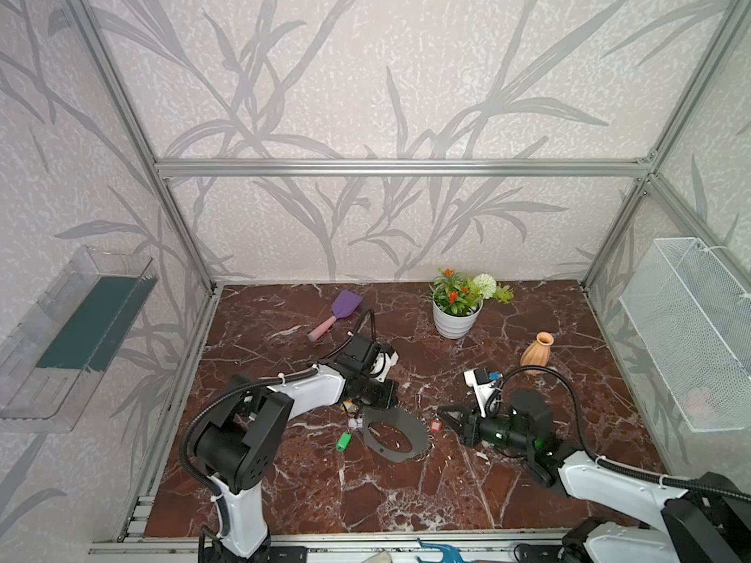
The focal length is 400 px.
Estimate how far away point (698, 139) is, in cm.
85.1
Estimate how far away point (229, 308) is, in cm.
117.4
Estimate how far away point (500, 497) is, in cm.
83.6
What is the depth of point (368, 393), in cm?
82.3
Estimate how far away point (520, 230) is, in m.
1.14
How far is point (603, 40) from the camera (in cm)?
78.6
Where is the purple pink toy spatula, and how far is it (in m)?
(346, 302), 1.163 m
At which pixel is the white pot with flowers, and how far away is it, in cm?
(458, 303), 99.4 cm
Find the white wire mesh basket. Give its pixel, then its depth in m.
(738, 375), 0.615 m
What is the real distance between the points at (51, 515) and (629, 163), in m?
1.39
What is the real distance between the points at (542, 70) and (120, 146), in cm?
91.1
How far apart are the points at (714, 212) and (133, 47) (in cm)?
120.8
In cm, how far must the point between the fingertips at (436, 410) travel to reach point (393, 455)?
16.0
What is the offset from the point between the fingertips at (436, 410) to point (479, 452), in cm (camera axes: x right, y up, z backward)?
10.4, -11.0, -6.7
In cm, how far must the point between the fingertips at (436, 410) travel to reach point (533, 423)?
21.7
